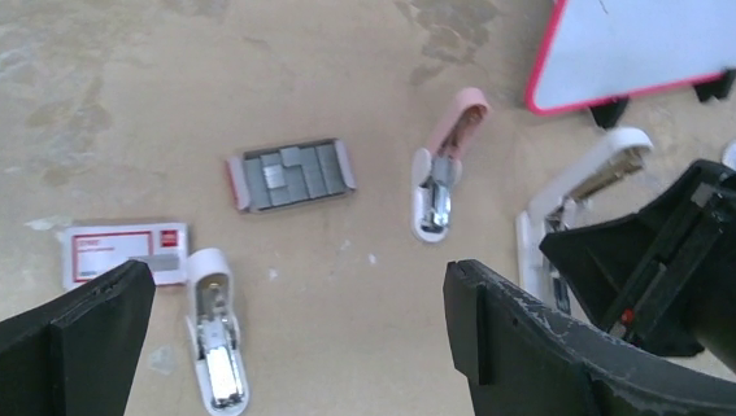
At what distance from the camera does the pink mini stapler at column 440, row 167 appear in centimeters?
40.3 cm
What is the depth value of the big white stapler at column 580, row 187 in centimeters?
39.0 cm
How far back from the lens is the small white stapler at column 214, row 349 in centimeters?
32.5 cm
Checking: how far is the surface at column 62, row 179 from my camera right now in centimeters?
32.2 cm
what depth is the surface at column 152, row 337 at
(in centimeters)
32.8 cm
Which is the more faraway one, the surface at column 265, row 30 or the surface at column 500, row 69?
The surface at column 500, row 69
Compute the depth of the surface at column 252, row 96 in camera coordinates. (in centimeters)
37.7 cm
